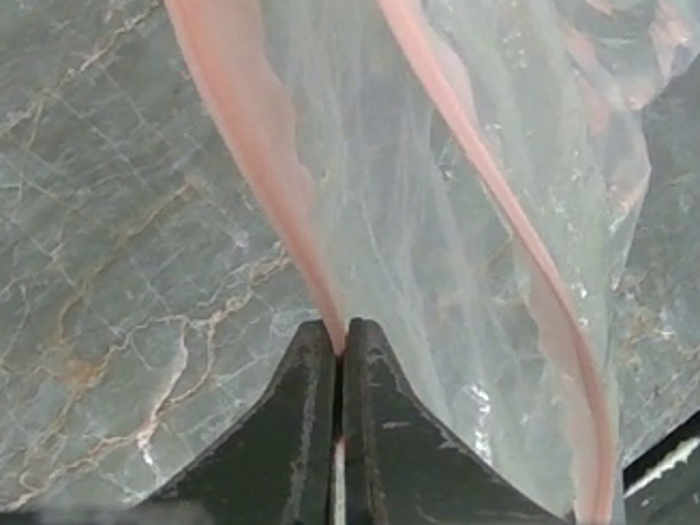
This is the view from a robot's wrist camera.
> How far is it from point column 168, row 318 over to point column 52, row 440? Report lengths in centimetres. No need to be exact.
Roughly 5 cm.
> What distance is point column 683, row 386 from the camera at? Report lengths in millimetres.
Point column 683, row 386 sits about 385 mm away.
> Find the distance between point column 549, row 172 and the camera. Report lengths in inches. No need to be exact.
About 14 in.
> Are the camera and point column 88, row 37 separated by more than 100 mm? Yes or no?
Yes.
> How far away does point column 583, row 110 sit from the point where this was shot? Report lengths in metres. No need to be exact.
It's about 0.36 m away.
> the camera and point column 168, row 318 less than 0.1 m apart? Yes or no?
No.
